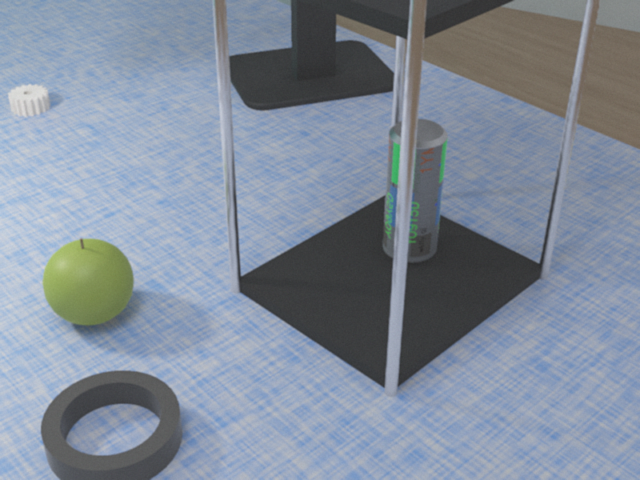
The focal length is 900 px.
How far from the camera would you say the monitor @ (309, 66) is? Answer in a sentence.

The range from the camera to the monitor @ (309, 66) is 121.1 centimetres.

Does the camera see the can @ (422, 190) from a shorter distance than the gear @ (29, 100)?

yes

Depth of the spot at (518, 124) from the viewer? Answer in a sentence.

The range from the camera to the spot at (518, 124) is 113.8 centimetres.

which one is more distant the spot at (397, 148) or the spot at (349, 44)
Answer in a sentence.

Between the spot at (397, 148) and the spot at (349, 44), the one lying at greater depth is the spot at (349, 44).

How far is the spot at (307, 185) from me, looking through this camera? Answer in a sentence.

The spot at (307, 185) lies at roughly 101.3 centimetres from the camera.

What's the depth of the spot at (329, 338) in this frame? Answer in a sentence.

As far as I can tell, the spot at (329, 338) is 77.8 centimetres from the camera.

